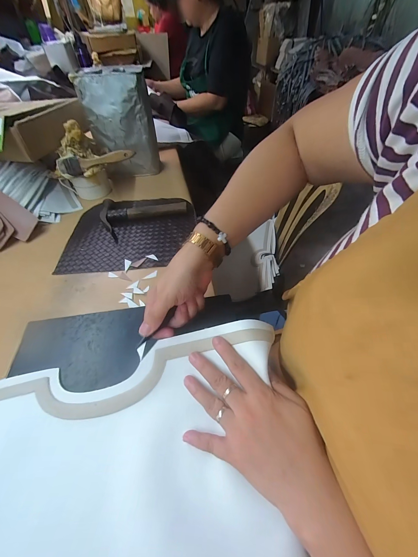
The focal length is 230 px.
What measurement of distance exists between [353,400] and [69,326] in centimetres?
34.1

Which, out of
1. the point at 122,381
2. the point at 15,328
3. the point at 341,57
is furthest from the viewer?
the point at 341,57

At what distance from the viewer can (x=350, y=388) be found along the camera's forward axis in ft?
0.523

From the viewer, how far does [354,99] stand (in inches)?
7.79

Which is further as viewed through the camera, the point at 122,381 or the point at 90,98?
the point at 90,98

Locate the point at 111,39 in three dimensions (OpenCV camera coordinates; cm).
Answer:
(-54.4, -133.6, 129.0)

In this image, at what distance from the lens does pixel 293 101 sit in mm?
1909

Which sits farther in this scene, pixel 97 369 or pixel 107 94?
pixel 107 94

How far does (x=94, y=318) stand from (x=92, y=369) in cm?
7.5

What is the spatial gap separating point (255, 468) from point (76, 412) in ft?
0.642

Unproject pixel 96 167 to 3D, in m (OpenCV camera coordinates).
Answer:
(-0.254, -0.250, 0.521)

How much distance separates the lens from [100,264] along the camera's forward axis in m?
0.439

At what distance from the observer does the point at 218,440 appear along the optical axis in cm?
22.4

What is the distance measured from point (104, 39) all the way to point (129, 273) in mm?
1656

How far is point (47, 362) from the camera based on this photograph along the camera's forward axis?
11.62 inches

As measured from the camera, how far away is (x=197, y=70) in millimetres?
997

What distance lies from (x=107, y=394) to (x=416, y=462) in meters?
0.271

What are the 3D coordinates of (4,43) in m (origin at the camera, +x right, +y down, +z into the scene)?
(-1.117, -1.283, 1.262)

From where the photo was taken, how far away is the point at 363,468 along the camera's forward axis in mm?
147

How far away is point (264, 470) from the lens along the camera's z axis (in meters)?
0.199

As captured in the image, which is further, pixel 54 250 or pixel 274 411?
pixel 54 250

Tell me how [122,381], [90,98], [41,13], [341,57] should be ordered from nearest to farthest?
1. [122,381]
2. [90,98]
3. [41,13]
4. [341,57]
